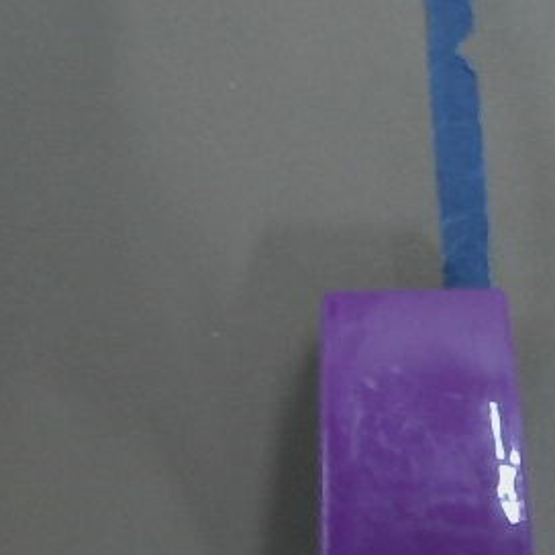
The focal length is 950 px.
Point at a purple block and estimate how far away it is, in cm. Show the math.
Position in the image: (427, 551)
Endpoints: (323, 484), (523, 484)
Span in the image = 523 − 323 = 200 px
True span ≈ 3.0 cm
Distance = focal length × true span / span in the image = 950 × 3.0 / 200 = 14.2 cm
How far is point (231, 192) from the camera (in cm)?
19.0
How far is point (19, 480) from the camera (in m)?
0.187
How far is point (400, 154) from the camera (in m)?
0.190
